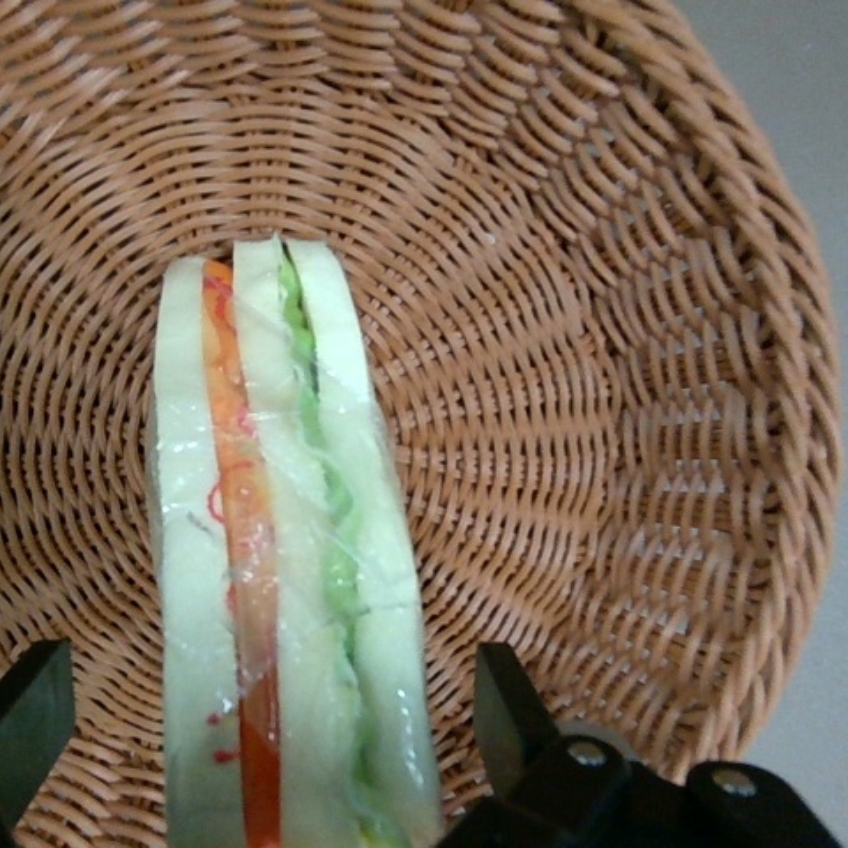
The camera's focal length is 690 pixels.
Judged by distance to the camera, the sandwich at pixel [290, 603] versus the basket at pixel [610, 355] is closer.
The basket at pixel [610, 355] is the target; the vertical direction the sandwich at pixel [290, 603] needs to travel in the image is up.
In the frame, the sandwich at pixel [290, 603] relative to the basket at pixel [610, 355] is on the left.
